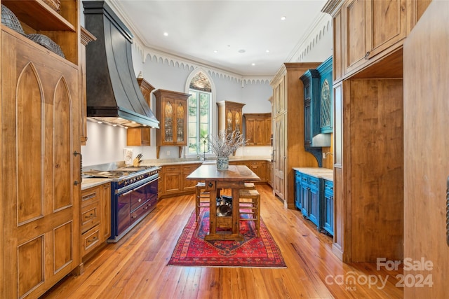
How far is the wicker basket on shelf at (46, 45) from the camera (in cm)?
190.1
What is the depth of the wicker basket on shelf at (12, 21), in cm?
164.2
